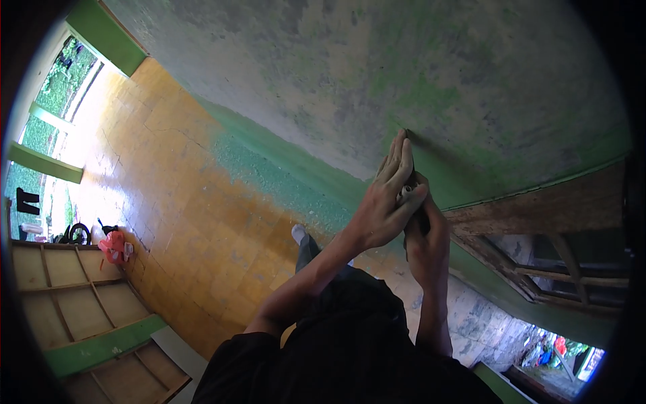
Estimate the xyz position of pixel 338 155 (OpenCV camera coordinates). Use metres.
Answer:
(0.042, -0.133, 0.570)

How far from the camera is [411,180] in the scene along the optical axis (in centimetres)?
26.7

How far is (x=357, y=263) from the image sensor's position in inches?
53.08

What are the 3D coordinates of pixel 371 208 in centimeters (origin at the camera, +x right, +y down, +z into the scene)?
(6.4, 0.7, 27.1)

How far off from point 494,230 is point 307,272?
0.419m

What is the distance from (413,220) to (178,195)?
186.5cm

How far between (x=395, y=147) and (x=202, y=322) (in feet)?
6.317

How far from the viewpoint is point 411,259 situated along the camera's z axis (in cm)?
24.0

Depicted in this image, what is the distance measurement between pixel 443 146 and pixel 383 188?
113mm

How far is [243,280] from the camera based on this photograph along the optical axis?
1.443 meters

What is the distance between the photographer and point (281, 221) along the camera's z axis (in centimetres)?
148.6

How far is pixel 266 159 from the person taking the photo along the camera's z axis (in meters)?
1.558

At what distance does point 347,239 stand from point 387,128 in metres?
0.185

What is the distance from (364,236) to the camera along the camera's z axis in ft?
0.900

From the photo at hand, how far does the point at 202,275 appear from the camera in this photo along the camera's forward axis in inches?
56.64

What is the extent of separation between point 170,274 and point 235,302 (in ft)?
2.303

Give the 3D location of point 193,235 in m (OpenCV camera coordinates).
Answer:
(-1.098, 0.273, 1.485)

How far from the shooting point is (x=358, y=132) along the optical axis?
377 mm
